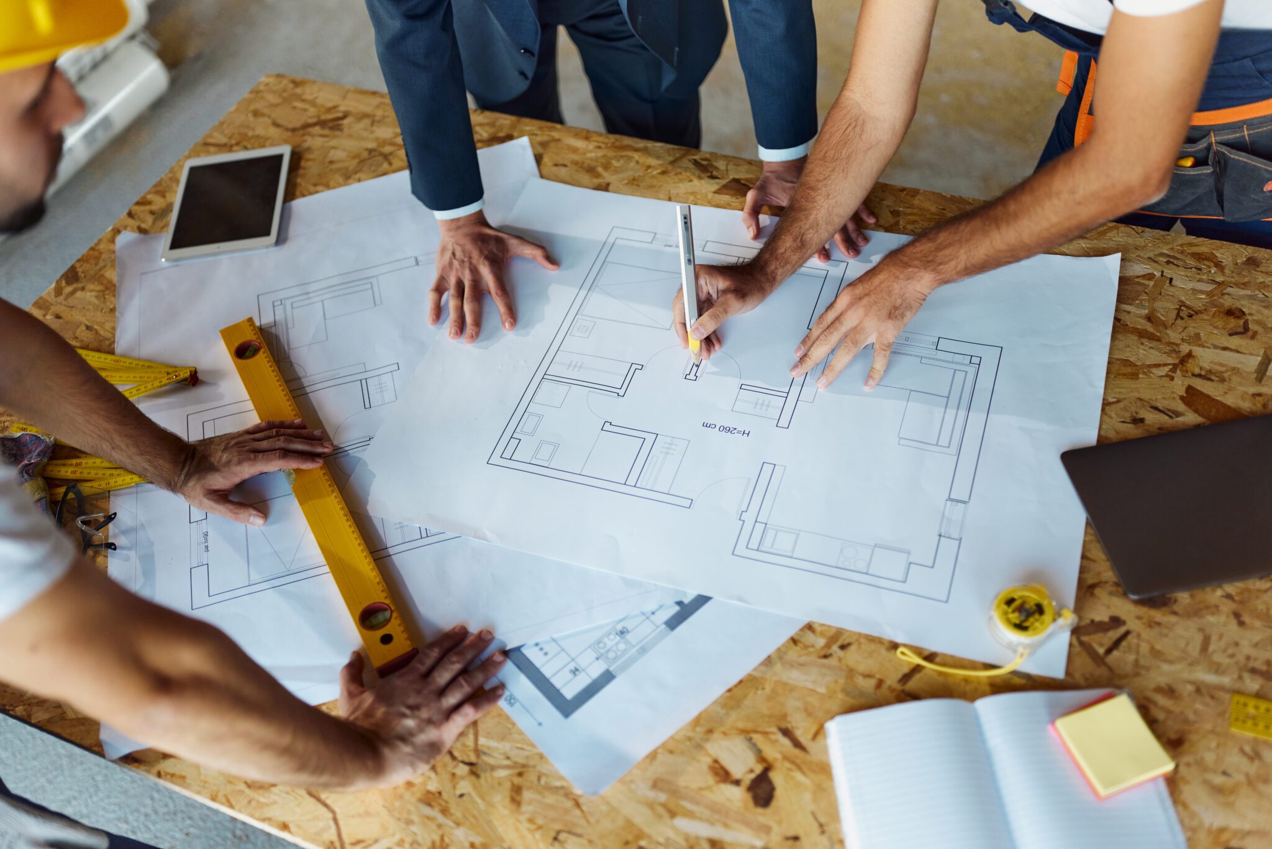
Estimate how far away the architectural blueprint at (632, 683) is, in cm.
91.2
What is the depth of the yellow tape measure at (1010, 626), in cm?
86.4
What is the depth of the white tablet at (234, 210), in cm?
147.9
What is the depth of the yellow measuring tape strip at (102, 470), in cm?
124.7
